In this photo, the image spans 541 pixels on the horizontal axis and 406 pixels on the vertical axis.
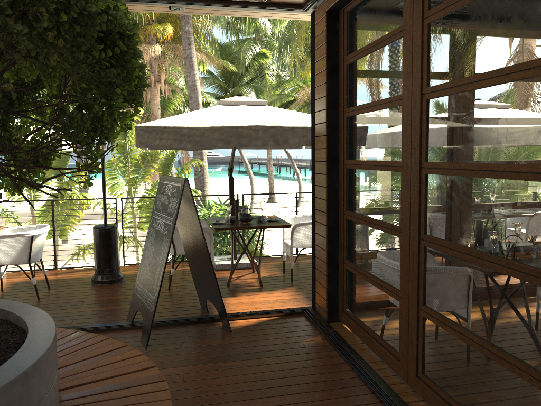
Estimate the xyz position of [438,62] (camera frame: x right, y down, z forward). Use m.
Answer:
(0.98, -0.77, 2.73)

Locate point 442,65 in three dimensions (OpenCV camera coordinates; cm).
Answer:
(99, -74, 269)

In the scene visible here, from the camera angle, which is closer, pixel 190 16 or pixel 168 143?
pixel 168 143

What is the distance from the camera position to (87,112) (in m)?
1.34

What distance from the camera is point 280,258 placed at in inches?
282

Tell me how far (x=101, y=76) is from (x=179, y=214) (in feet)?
10.3

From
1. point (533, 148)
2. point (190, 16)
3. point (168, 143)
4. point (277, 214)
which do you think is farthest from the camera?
point (277, 214)

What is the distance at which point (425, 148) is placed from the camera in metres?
2.87

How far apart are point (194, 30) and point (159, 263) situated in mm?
18557

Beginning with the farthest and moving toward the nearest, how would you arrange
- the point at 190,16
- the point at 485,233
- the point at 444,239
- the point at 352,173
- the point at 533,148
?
the point at 190,16, the point at 352,173, the point at 444,239, the point at 485,233, the point at 533,148

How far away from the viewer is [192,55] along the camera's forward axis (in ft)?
41.5

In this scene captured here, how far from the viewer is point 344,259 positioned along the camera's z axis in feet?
14.0

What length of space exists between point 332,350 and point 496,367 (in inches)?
64.9

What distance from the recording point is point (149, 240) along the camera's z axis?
4.40 meters

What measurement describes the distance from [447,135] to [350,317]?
2089mm

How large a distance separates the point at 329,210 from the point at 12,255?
11.4 feet

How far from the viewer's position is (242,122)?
4.76m

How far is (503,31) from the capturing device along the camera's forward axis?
7.20 feet

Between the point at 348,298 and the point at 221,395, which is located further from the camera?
the point at 348,298

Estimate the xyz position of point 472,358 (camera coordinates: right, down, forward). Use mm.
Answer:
(1076, 876, 2495)

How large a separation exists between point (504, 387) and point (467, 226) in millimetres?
802

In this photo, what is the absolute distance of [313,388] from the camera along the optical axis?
3.17 metres
